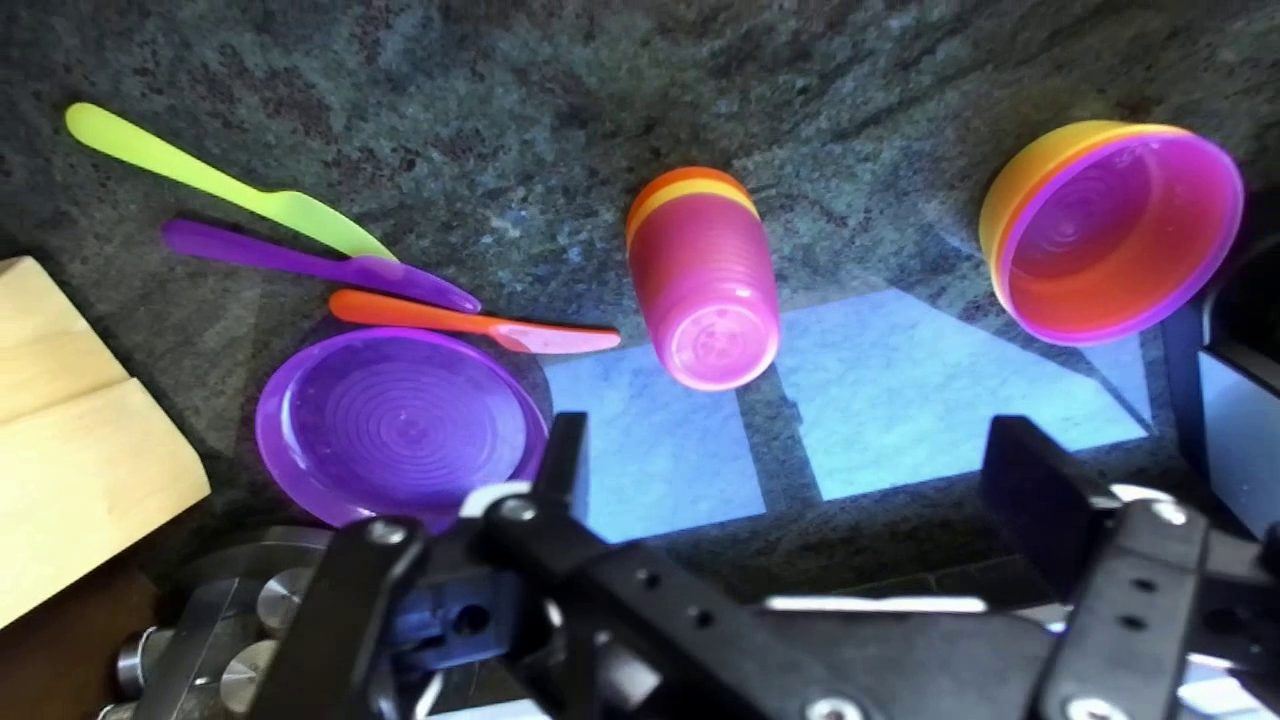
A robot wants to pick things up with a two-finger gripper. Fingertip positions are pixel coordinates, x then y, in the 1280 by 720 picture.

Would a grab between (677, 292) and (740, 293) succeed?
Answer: No

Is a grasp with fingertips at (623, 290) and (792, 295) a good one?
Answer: Yes

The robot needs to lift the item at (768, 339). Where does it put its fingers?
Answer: [[623, 319], [793, 276]]

